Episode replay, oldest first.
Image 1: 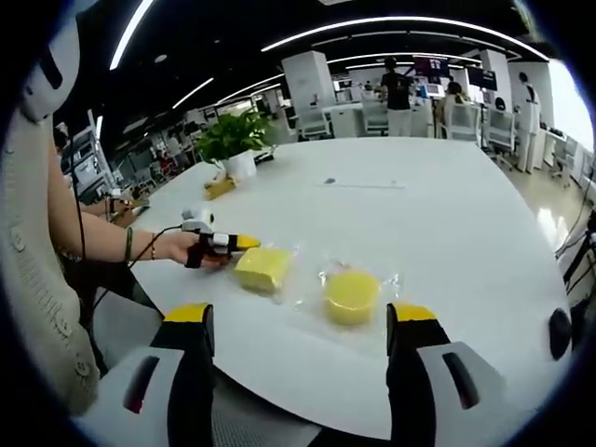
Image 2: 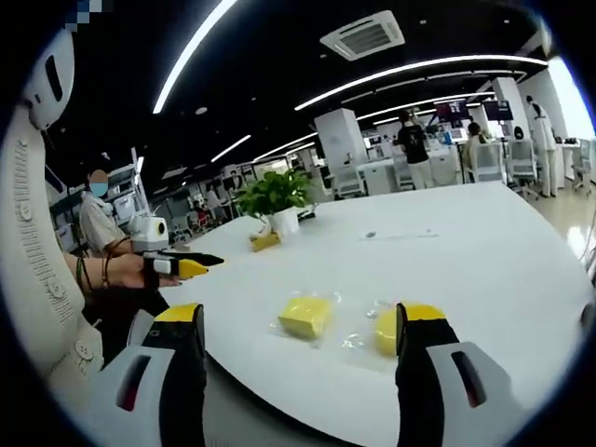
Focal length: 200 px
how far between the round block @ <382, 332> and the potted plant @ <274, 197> Approximately 699mm.
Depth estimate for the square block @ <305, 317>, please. Approximately 334mm.
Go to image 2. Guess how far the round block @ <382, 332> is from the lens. Approximately 242mm.
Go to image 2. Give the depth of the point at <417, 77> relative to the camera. Approximately 3456mm.
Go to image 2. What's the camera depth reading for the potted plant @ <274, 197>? Approximately 843mm.
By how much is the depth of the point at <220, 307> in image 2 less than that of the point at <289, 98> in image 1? 4317mm.
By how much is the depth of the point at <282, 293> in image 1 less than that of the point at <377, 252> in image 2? 213mm.
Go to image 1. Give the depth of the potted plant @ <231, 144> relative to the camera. Approximately 742mm.
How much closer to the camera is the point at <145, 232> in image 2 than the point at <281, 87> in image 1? 4337mm.
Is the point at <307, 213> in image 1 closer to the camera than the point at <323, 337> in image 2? No.
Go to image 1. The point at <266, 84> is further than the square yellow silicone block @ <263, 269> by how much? Approximately 4223mm.
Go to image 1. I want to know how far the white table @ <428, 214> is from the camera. Approximately 394mm.
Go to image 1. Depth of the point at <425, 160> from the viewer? Approximately 629mm.
